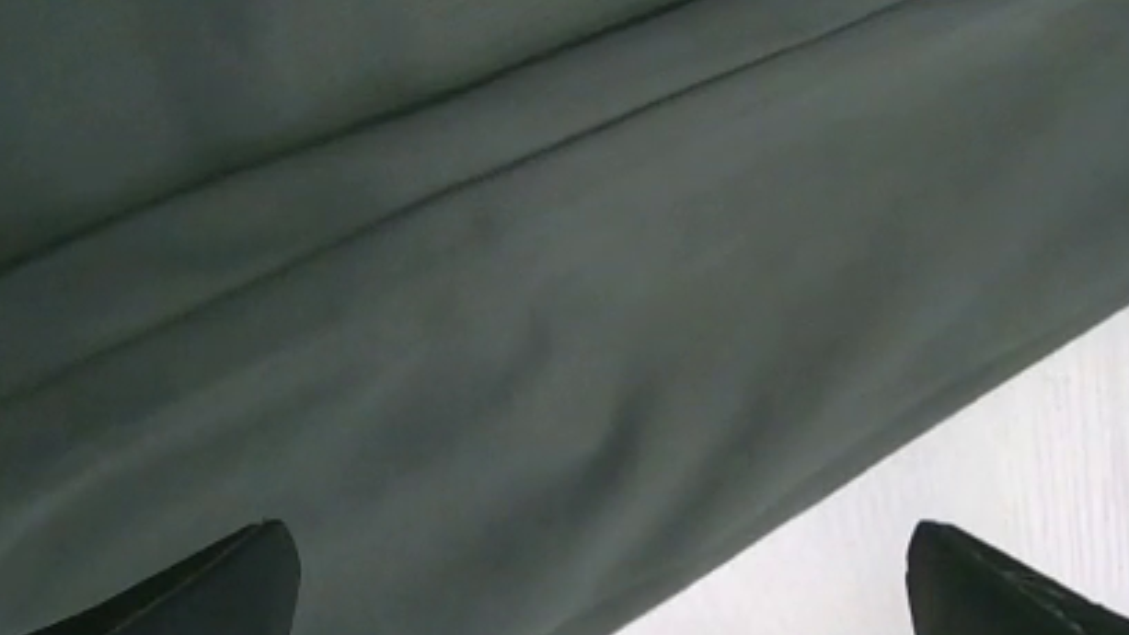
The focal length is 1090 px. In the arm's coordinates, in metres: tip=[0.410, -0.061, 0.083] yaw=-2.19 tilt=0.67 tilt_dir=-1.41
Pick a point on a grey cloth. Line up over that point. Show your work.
Grey cloth: pixel (536, 335)
Where the gripper would land: (424, 379)
Offset right in the picture ~ 0.023 m
Offset up in the picture ~ 0.005 m
Picture right, in the arm's axes = (cos(yaw), sin(yaw)) = (cos(-2.19), sin(-2.19)) = (-0.580, -0.814)
Picture up, in the arm's axes = (-sin(yaw), cos(yaw)) = (0.814, -0.580)
Move = offset right * picture right + offset up * picture up = 0.023 * (-0.580, -0.814) + 0.005 * (0.814, -0.580) = (-0.009, -0.022) m
New position = tip + move = (0.410, -0.061) + (-0.009, -0.022) = (0.401, -0.083) m
Distance to move = sqrt((-0.009)**2 + (-0.022)**2) = 0.024 m
Lined up already (within 0.02 m)? 0.024 >= 0.02, so no
